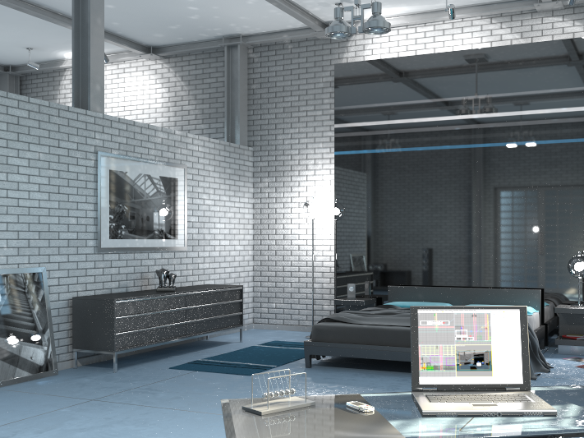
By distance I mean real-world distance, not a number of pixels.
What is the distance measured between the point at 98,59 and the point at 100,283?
88.7 inches

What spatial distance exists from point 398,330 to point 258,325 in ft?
12.5

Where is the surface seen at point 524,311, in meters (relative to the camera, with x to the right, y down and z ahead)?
(0.75, 0.30, 2.30)

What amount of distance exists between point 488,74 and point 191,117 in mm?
4322

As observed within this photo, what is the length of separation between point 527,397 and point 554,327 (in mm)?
6368

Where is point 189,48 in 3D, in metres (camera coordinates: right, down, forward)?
(-1.44, -2.39, 10.45)

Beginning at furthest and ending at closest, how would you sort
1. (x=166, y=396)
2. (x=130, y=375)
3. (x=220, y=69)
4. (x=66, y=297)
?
(x=220, y=69) → (x=66, y=297) → (x=130, y=375) → (x=166, y=396)

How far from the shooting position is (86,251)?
7.30 metres

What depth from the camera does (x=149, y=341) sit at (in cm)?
727

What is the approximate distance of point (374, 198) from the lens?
914 cm

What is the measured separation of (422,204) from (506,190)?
40.5 inches

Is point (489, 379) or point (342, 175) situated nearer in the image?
point (489, 379)

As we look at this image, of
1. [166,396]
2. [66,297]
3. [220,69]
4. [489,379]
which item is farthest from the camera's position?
[220,69]

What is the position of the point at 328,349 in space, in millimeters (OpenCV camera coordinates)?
(347, 1226, 6796)

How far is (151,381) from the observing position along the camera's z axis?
6344 mm

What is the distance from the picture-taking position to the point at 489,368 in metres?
2.27

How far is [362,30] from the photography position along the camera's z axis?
6682mm

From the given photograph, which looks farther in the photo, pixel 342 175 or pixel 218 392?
pixel 342 175

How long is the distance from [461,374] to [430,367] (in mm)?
99

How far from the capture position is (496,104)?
8.46 metres

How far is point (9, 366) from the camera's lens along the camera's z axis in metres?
6.29

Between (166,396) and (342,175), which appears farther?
(342,175)

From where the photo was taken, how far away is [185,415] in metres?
5.10
